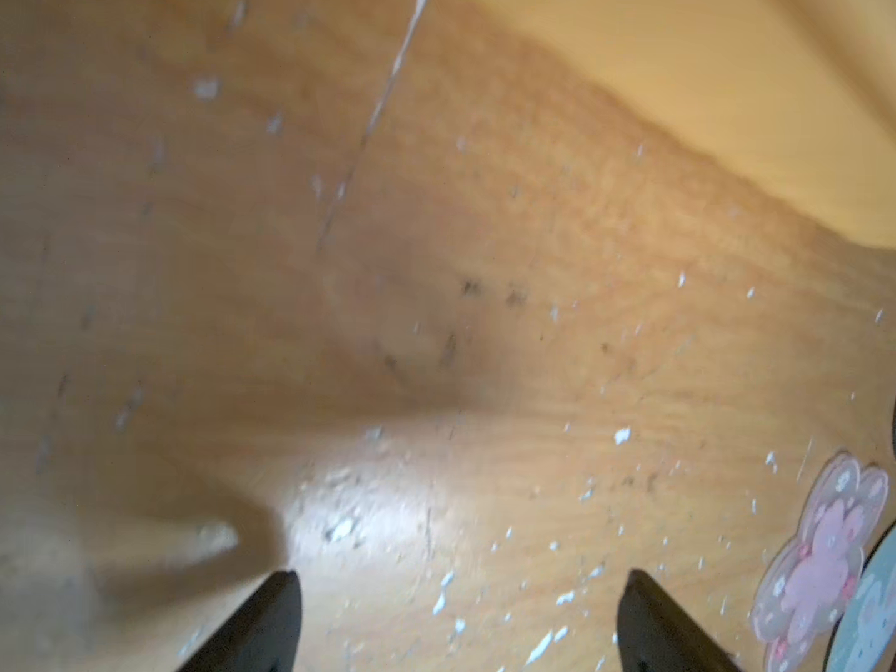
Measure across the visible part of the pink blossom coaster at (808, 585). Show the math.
Physical span ~ 14.6 cm
Edges: (766, 663), (874, 467)
Span in the image = sqrt((874 - 766)**2 + (663 - 467)**2) = 224 px
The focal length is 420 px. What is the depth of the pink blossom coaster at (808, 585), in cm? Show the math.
Depth = focal length * physical span / span in the image = 420 * 14.6 / 224 = 27.4 cm
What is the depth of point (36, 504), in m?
0.078
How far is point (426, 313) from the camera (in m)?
0.107
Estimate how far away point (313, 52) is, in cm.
8.3
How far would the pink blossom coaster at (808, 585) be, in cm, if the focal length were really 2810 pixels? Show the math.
Depth = focal length * physical span / span in the image = 2810 * 14.6 / 224 = 183.2 cm
